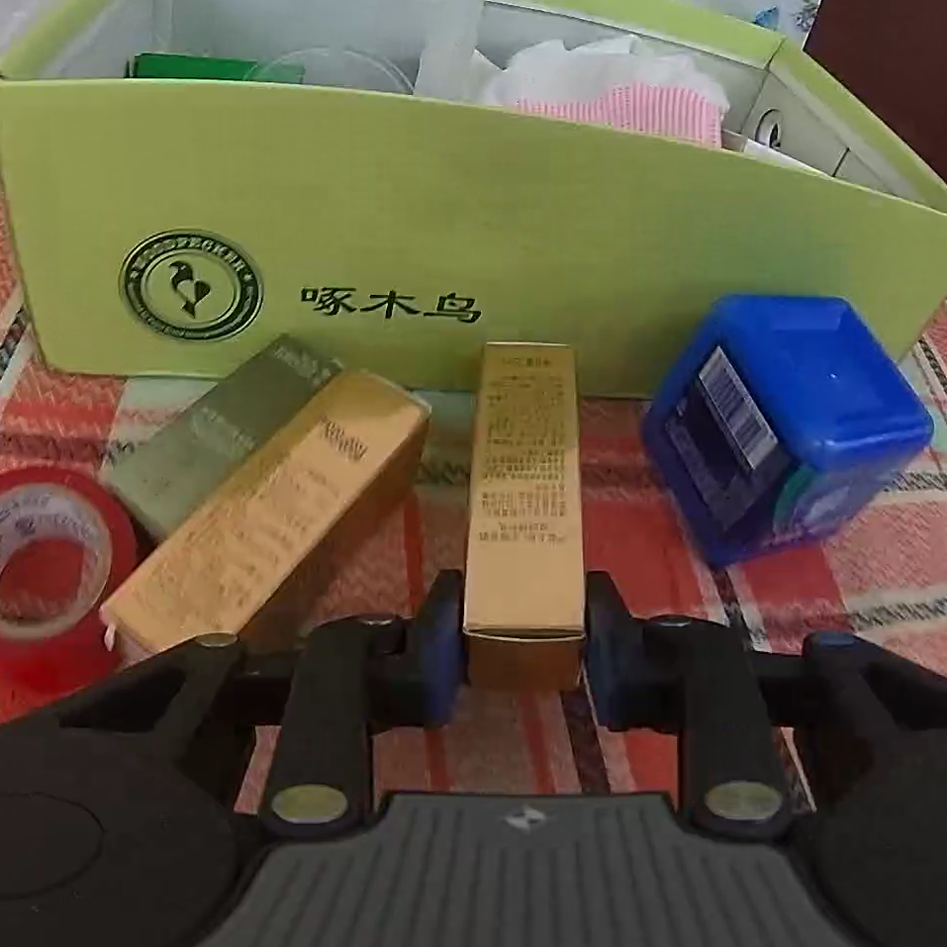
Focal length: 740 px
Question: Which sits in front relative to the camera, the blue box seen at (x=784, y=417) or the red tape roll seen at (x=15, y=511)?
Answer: the red tape roll

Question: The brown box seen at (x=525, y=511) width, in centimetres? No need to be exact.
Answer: 2 cm

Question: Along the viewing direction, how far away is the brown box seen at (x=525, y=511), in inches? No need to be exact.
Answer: 5 in

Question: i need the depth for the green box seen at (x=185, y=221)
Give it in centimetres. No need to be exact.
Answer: 15 cm

